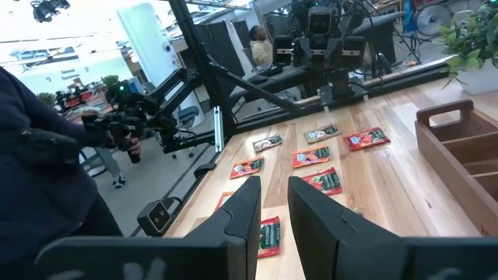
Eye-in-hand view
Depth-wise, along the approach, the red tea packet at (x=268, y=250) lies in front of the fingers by 16.5 cm.
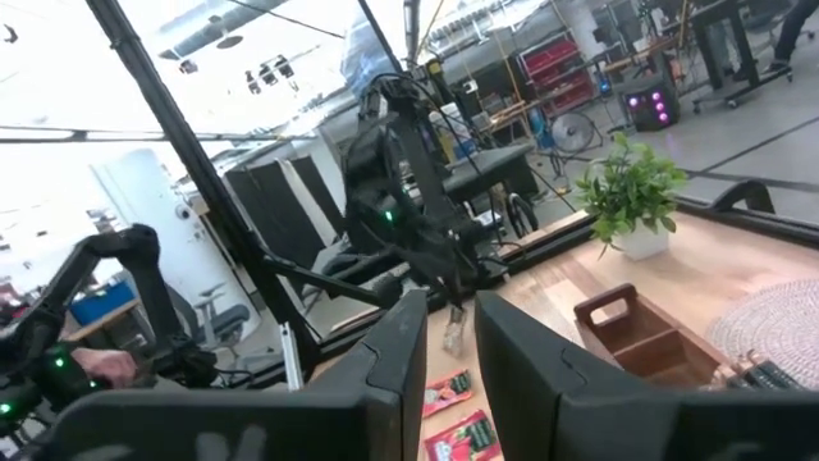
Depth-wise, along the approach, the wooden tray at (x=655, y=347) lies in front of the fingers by 22.9 cm.
